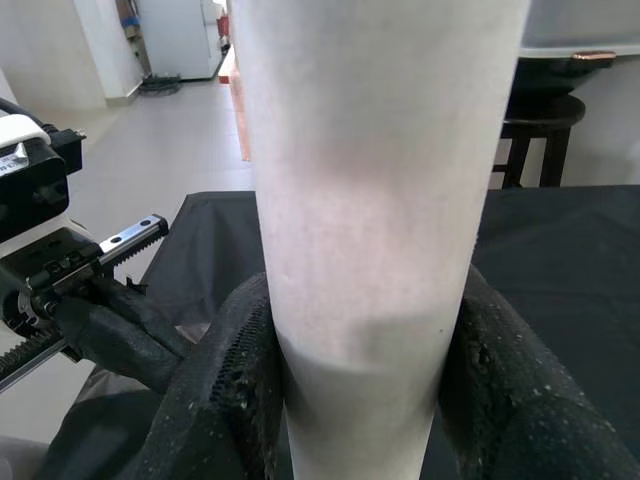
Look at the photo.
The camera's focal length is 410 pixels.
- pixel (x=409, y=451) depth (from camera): 8 cm
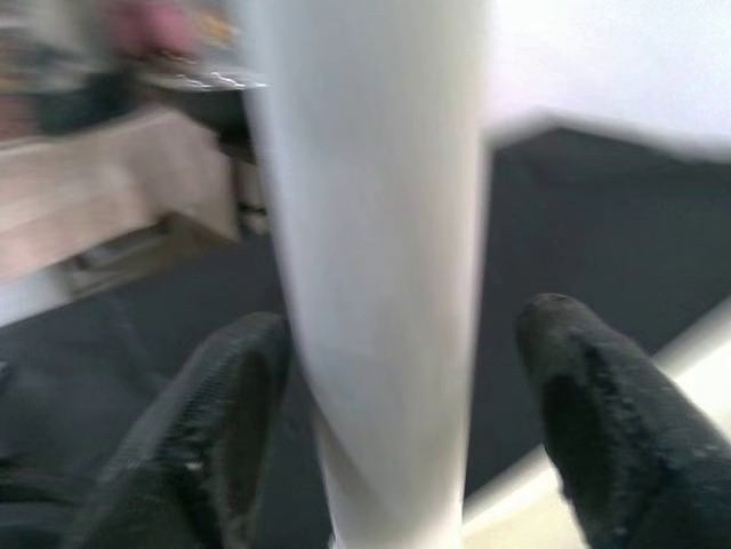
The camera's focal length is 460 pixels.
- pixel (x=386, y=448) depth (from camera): 8 cm
